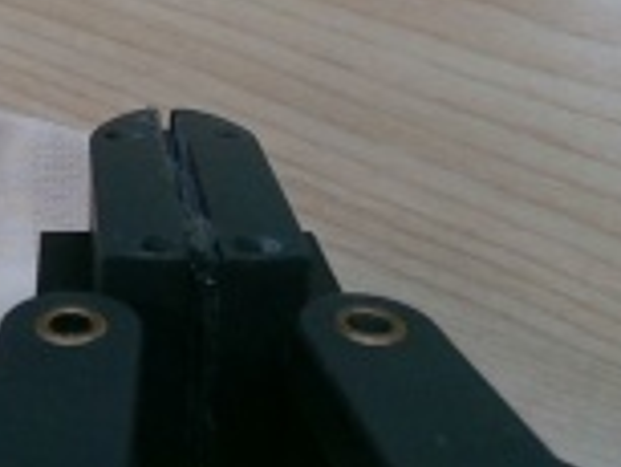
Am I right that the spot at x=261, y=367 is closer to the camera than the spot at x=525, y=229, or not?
Yes.
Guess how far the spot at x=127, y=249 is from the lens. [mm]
78 mm.
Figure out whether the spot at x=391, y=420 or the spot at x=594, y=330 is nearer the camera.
The spot at x=391, y=420.
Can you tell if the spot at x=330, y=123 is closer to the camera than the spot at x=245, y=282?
No.
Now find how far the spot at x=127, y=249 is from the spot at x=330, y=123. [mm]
103 mm.
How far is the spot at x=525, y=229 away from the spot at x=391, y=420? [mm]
106 mm.
